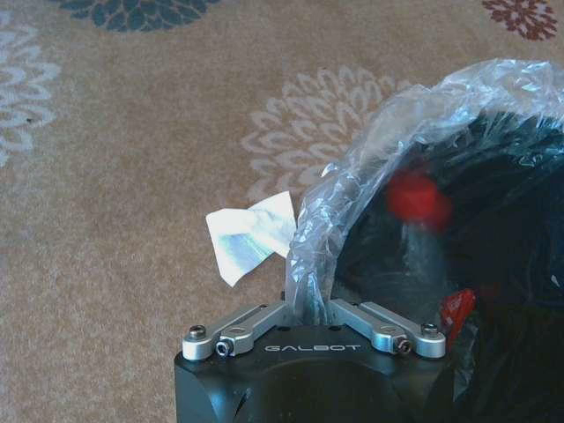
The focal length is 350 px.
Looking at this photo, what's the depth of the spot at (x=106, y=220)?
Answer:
0.496 m
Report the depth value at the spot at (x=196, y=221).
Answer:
0.519 m
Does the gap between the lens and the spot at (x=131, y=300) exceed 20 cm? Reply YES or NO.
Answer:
YES
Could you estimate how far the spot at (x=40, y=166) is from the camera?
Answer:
0.512 m
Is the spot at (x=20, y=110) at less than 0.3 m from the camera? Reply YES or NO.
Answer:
NO
